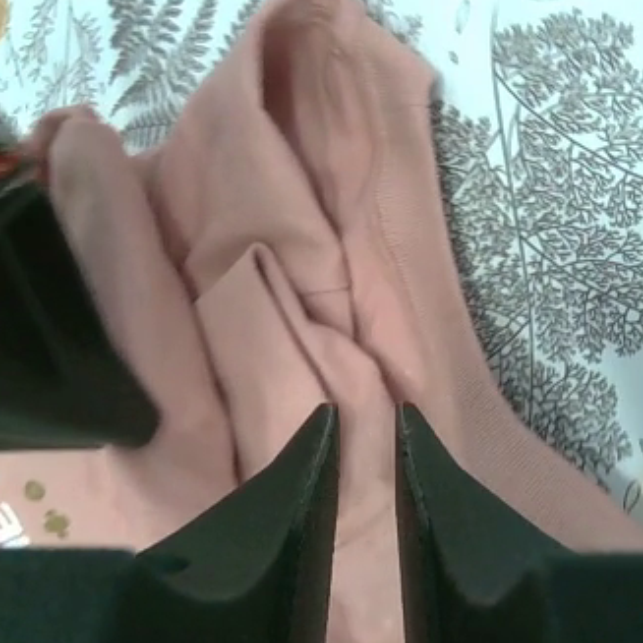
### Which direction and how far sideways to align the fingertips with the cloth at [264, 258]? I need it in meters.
left: 0.032

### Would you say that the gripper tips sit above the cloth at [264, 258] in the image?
no

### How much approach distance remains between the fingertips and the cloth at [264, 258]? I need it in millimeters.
84

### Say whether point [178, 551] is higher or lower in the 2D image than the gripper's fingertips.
lower

